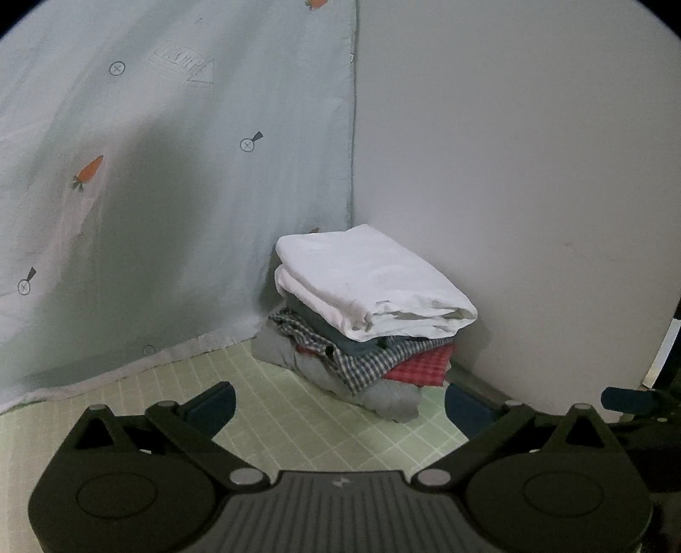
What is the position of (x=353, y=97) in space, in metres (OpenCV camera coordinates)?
(0.023, -0.435, 0.556)

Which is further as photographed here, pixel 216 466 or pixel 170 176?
pixel 170 176

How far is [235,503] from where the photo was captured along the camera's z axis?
5.1 centimetres

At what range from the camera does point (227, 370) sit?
0.541 m

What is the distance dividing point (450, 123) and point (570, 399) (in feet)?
1.511

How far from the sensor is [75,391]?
1.381 ft

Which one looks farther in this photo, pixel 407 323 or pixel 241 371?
pixel 241 371

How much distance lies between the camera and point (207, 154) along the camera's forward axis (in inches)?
18.11

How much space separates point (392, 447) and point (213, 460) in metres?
0.392

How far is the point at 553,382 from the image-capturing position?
0.400 metres

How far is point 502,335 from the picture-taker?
45.7 cm

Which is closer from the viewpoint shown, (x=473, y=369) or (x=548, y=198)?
(x=548, y=198)

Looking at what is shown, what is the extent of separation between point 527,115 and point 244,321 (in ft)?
2.001

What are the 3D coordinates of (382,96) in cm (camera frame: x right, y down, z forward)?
(7.4, -39.6, 50.1)

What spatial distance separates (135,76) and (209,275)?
15.36 inches

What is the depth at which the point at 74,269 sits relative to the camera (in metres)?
0.386

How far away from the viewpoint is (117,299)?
0.456 m
